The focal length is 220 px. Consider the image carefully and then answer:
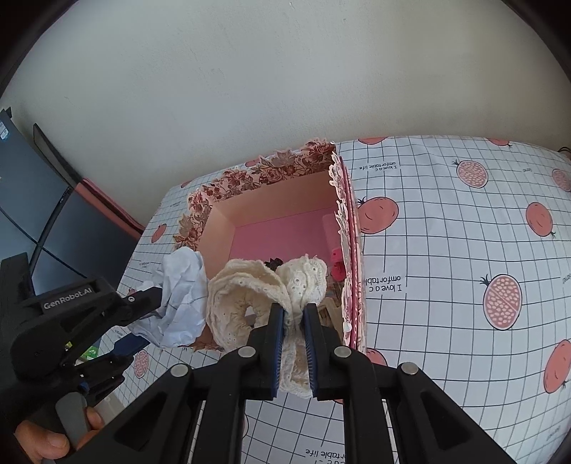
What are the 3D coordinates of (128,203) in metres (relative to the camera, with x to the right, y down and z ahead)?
(-1.017, -0.308, 1.101)

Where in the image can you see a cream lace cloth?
(249,285)

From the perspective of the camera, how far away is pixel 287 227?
35.2 cm

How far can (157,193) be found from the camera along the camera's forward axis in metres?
0.918

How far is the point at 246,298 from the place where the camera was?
13.7cm

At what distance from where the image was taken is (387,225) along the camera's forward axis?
0.281 meters

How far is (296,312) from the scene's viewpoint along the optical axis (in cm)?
12.3

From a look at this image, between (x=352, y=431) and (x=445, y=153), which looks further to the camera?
(x=445, y=153)

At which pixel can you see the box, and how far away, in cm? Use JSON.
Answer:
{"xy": [271, 199], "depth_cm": 33.8}

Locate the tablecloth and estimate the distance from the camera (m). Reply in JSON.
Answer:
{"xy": [445, 250], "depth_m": 0.225}

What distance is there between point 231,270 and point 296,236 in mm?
203

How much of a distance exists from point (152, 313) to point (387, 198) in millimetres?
328

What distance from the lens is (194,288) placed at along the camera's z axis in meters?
0.159

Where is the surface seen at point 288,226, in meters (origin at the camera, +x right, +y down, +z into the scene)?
(-0.001, -0.041, 0.353)

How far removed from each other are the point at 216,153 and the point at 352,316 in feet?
2.100

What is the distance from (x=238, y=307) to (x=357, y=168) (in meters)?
0.327

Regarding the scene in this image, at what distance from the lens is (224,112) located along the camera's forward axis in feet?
1.548

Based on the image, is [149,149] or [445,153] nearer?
[445,153]

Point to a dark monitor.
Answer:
(32, 199)

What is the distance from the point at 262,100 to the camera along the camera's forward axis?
42.7 centimetres

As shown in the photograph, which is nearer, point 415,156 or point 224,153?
point 415,156
